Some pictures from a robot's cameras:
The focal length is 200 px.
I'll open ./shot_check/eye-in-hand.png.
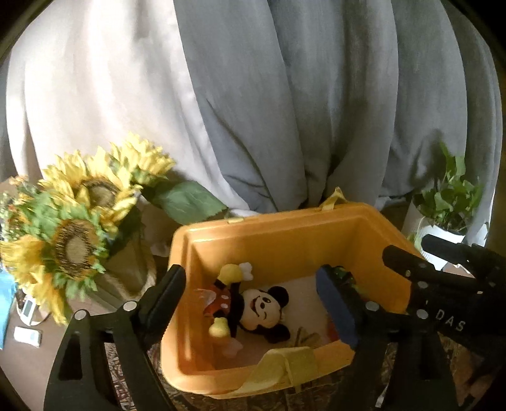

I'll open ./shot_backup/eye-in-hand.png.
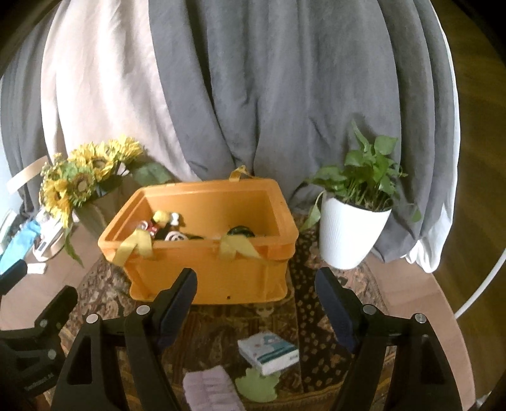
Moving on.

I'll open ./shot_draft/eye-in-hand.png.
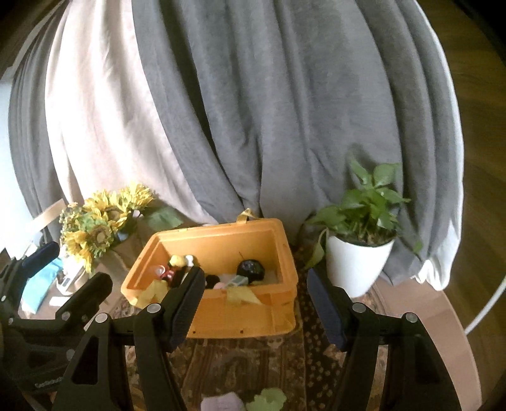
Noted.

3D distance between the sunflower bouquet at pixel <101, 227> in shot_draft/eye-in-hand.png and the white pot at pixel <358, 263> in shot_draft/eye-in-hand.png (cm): 48
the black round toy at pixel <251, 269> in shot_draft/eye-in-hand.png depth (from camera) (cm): 39
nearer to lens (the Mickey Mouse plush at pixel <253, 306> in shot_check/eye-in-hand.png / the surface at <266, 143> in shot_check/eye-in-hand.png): Mickey Mouse plush at pixel <253, 306> in shot_check/eye-in-hand.png
